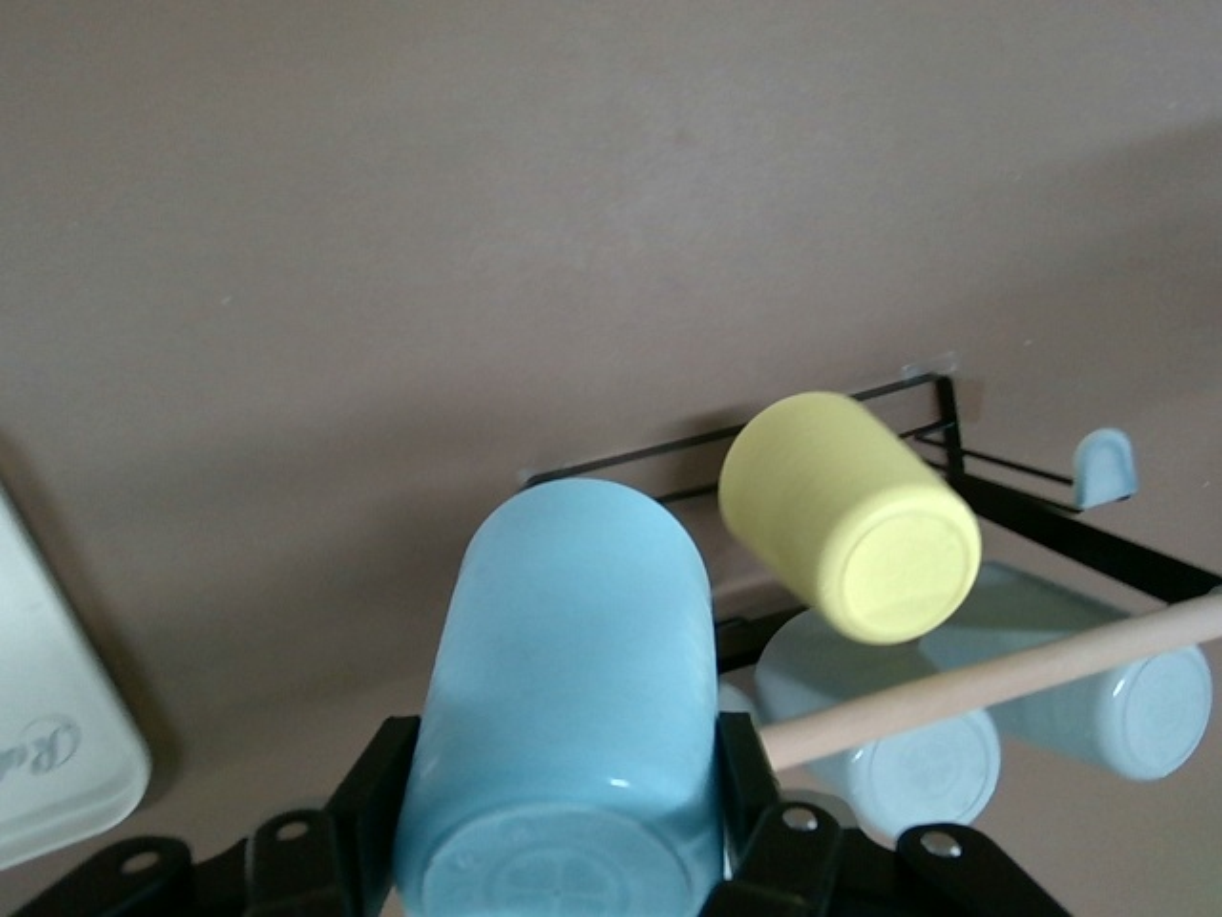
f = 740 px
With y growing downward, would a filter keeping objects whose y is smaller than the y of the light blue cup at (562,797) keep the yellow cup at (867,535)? yes
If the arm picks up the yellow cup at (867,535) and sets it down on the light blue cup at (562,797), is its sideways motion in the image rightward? no
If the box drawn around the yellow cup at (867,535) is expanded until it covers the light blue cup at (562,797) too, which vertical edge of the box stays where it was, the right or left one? right
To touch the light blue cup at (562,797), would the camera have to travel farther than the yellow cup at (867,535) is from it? no
